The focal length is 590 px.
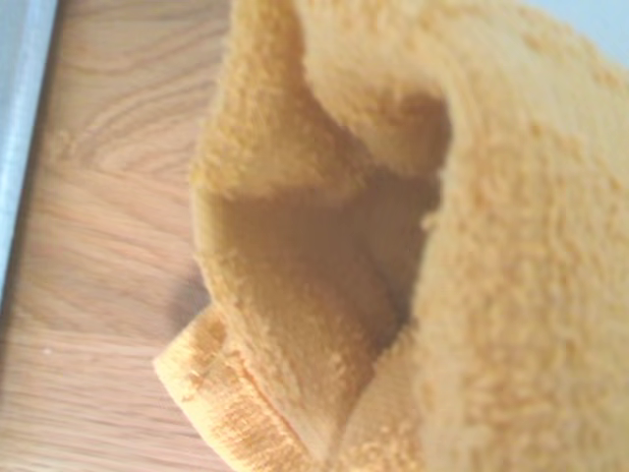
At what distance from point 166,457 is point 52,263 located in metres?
0.065

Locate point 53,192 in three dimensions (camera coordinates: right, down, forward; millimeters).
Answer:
(-81, -14, 178)

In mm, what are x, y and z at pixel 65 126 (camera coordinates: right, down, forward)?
(-79, -35, 181)

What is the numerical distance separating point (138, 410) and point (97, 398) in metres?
0.012

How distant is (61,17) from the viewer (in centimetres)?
18.7

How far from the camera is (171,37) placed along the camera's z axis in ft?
0.601

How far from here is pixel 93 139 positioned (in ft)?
0.589

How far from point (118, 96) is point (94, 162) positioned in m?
0.022

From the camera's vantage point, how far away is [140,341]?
0.168m

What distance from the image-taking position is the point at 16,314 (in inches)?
6.82

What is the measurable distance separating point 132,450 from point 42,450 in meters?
0.026

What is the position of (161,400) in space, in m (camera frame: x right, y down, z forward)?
(-0.044, 0.044, 0.163)

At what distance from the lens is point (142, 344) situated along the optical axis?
6.60 inches

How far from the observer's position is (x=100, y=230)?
0.174 meters

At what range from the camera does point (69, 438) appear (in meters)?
0.166

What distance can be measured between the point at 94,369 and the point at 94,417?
0.013 meters

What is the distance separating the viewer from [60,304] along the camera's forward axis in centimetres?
17.2

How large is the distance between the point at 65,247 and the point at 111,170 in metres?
0.026
